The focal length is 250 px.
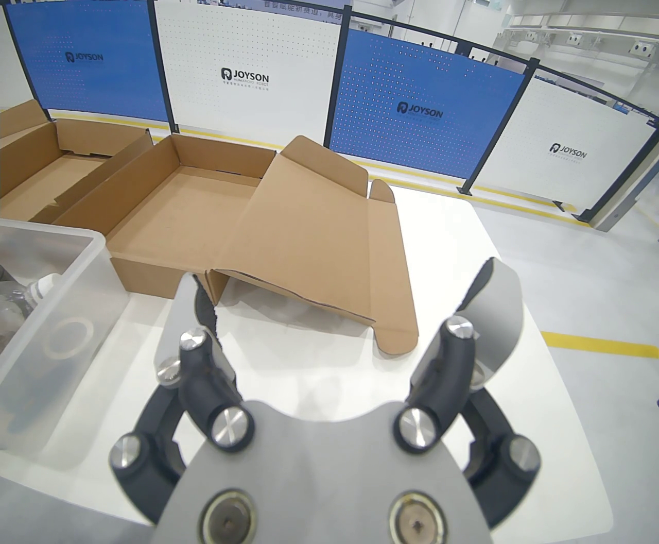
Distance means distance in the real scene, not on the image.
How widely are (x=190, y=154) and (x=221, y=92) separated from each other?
217.2 cm

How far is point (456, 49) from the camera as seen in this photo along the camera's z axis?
5.928 feet

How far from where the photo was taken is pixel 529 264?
1.717 meters

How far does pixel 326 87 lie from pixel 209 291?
231.7 centimetres

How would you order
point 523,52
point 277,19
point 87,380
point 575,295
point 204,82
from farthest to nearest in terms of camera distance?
point 523,52
point 204,82
point 277,19
point 575,295
point 87,380

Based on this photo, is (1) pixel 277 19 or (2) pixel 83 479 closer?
(2) pixel 83 479

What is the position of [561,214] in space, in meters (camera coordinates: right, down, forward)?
(2.367, -0.479, 2.391)

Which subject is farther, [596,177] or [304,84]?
[596,177]

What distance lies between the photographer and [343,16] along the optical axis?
1.711 metres

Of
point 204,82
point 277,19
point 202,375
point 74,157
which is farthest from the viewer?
point 204,82

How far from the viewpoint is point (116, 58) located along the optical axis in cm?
193.3

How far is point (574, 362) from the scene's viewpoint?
1.203 m

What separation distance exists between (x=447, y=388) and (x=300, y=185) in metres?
0.414

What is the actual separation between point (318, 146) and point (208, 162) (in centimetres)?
23.1

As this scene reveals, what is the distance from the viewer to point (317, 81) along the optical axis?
2.013 meters

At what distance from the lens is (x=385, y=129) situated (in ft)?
7.313

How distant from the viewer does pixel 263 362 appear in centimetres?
27.1

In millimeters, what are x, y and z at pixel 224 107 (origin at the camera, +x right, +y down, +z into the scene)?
(-960, -1412, 2206)

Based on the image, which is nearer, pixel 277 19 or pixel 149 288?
pixel 149 288

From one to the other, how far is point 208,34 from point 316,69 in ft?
2.929

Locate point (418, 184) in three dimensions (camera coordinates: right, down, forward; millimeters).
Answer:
(870, -751, 2379)

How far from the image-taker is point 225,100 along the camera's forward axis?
85.17 inches

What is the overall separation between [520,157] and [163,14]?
3248 millimetres
